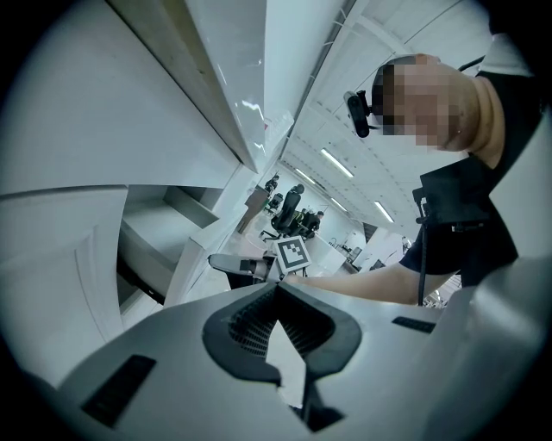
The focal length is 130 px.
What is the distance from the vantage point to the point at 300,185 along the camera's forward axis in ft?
7.244

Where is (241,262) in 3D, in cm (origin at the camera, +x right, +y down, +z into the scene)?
(-6.8, 7.8, 22.9)

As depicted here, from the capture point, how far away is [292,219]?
7.377 ft

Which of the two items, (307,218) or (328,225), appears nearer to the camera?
(307,218)

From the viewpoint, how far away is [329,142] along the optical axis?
3215 millimetres

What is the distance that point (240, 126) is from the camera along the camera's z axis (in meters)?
0.111

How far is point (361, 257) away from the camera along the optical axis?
6.013 metres

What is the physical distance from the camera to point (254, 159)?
0.254 meters

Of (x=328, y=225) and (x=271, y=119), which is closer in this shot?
(x=271, y=119)

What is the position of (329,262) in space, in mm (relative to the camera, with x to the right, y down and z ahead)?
(1604, 1323, 3833)

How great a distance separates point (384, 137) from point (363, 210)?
450.8 centimetres

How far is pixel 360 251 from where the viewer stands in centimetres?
621.6

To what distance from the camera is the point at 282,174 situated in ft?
17.952

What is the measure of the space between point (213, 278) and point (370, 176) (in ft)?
14.392

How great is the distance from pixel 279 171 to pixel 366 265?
6.231 metres

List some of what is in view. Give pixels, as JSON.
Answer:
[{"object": "drawer", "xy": [159, 225]}]

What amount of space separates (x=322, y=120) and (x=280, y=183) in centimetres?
323.8
